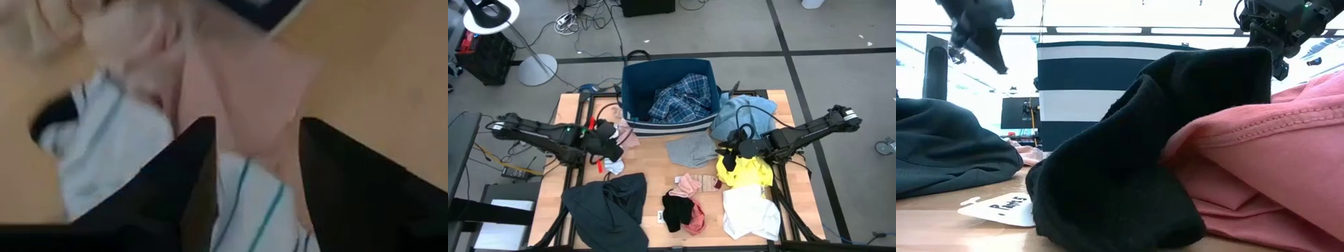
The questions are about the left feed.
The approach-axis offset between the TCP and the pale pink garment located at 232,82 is 7 inches.
